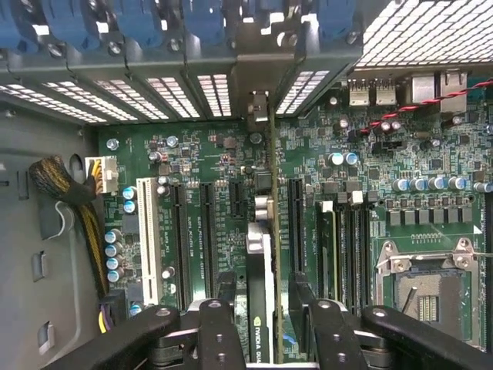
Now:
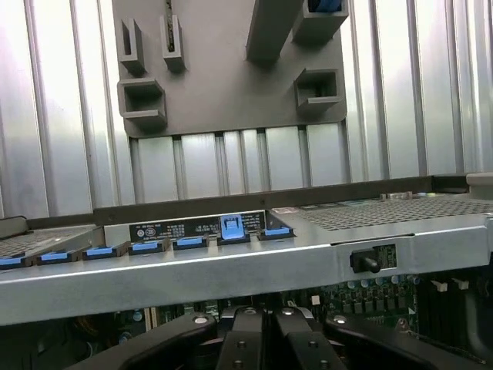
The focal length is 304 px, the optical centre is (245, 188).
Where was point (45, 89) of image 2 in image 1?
out of view
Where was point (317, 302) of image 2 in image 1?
[359, 199]
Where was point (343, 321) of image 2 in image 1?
on the gripper
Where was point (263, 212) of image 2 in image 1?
hidden
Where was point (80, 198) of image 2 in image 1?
hidden
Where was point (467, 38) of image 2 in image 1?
out of view
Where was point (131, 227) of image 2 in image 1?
hidden
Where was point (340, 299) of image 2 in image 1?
[385, 207]
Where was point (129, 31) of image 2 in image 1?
out of view
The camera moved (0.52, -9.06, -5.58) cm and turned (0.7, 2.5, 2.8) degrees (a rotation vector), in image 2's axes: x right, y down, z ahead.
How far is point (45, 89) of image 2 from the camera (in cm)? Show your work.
Same point in image 1: out of view, so can't triangulate
Estimated depth ~ 27.9 cm
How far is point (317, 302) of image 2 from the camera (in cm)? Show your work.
Same point in image 1: (359, 199)
Lens distortion: small
Corrected for the turn = (359, 199) rotated by (-0.7, -2.5, -2.8) degrees = (345, 197)
Shift in y = 197 - 302 = -105 px
Pixels from centre = 197 - 188 = 9 px
Depth = (focal length * move down - pixels from centre * move ahead) / shift = (304 * (-9.06) - 9 * (-5.58)) / (-105) = (-2754.24 - (-50.22)) / (-105) = -2704.02 / (-105) = 25.8 cm
